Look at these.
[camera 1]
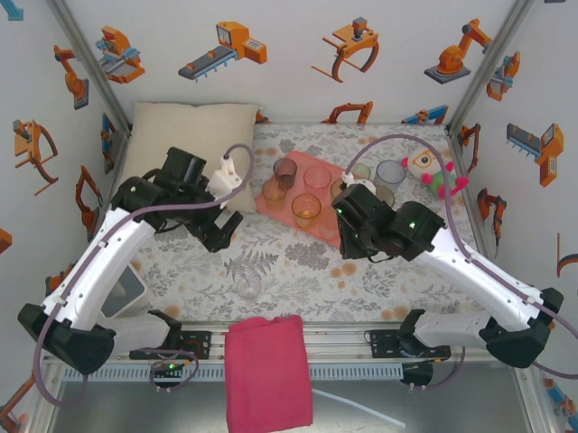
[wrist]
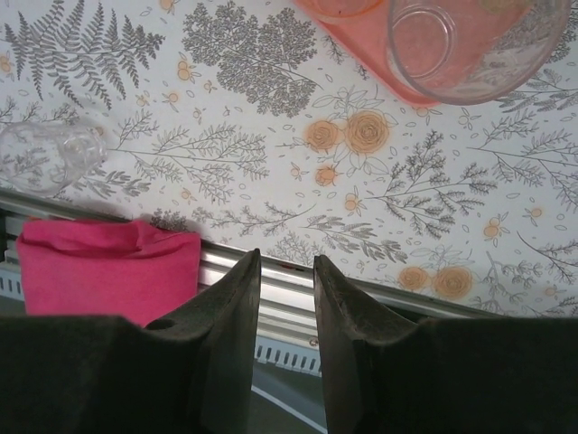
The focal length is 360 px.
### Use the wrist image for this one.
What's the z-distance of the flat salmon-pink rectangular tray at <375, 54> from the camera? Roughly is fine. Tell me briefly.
Measured from the camera, the flat salmon-pink rectangular tray at <375, 54> is 0.30 m away.

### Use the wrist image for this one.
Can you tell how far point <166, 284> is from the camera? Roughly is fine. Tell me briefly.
The estimated depth of point <166, 284> from the camera is 0.36 m.

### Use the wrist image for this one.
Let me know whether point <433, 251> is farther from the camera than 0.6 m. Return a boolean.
false

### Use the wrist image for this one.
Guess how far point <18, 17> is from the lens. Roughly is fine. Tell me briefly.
Seen from the camera, point <18, 17> lies at a depth of 0.33 m.

